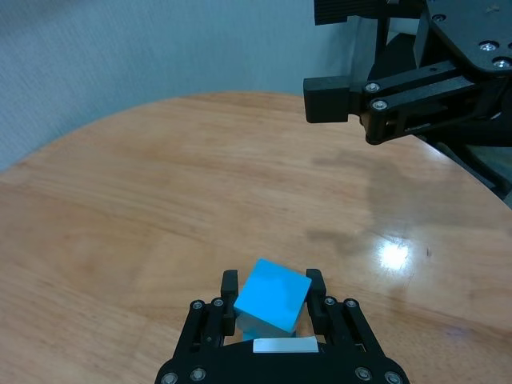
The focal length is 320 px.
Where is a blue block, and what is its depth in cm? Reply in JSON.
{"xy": [269, 303], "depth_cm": 14.3}
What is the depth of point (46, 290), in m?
0.268
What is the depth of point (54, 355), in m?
0.235
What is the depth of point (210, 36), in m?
0.561
